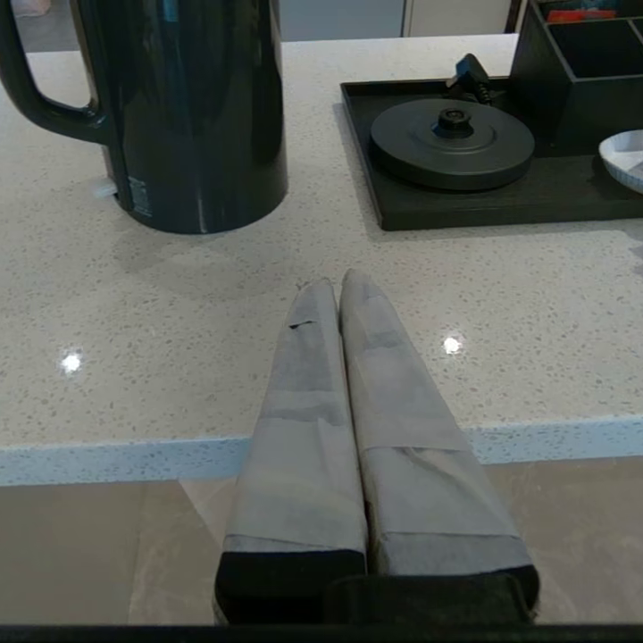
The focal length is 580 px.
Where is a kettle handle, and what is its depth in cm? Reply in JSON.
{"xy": [70, 121], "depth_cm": 35.7}
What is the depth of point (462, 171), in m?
0.45
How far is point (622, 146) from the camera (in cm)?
49.4
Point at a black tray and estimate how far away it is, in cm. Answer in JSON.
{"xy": [566, 190], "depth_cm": 46.8}
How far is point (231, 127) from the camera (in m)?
0.38
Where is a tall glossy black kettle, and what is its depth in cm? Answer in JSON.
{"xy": [181, 117], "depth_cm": 36.6}
